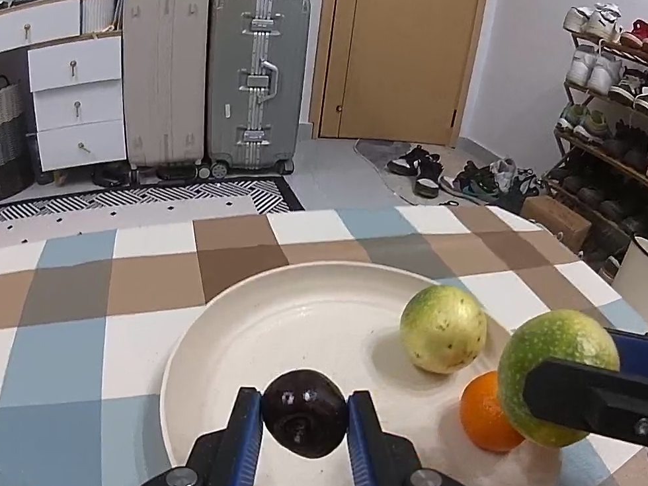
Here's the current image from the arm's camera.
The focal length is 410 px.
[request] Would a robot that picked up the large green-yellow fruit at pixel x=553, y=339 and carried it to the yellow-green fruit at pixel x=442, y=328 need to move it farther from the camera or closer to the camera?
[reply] farther
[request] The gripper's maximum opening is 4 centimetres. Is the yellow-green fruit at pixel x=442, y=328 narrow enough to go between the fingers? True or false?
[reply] False
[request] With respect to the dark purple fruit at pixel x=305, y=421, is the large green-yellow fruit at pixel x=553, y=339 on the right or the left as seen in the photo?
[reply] right
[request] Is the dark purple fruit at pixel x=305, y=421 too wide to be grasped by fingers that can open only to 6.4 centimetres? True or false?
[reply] False
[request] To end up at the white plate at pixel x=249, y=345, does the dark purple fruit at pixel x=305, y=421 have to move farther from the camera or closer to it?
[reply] farther
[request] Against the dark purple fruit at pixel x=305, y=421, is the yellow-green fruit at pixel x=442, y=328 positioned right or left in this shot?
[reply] right
